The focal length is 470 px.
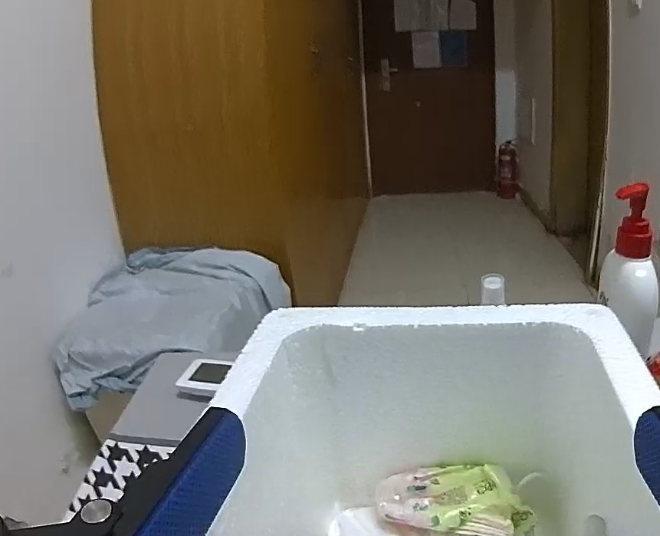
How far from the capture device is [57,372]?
1123mm

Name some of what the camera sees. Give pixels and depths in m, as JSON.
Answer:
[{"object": "green tissue pack", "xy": [454, 498], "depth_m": 0.229}]

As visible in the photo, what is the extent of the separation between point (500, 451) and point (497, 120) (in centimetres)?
372.4

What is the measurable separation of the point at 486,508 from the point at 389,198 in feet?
11.96

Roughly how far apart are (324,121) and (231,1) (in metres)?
0.95

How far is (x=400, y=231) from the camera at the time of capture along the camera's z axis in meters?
3.07

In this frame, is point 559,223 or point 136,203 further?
point 559,223

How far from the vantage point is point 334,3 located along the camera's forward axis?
2.26 meters

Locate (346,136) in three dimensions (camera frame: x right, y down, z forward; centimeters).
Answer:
(7.7, -76.4, 269.9)

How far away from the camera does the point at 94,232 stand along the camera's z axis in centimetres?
135.8

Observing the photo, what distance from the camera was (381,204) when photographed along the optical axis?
12.120 ft

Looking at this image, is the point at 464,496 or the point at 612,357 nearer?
the point at 612,357

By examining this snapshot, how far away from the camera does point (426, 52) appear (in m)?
3.40

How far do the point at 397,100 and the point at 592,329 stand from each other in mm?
3681

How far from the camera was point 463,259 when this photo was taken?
2.54 metres

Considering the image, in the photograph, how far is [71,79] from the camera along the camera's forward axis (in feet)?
3.88

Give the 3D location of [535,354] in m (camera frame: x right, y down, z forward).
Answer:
(0.099, 0.043, 0.211)

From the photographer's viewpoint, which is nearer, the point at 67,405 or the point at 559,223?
the point at 67,405
